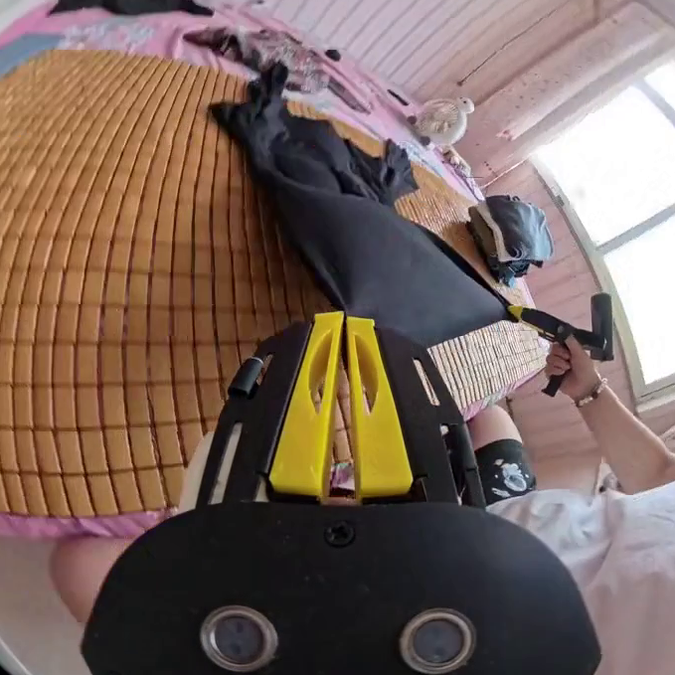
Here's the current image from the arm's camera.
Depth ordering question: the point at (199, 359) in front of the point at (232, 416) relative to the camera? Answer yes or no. no
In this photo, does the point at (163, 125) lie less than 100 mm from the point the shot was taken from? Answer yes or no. no
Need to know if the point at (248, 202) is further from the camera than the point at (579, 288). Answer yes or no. no
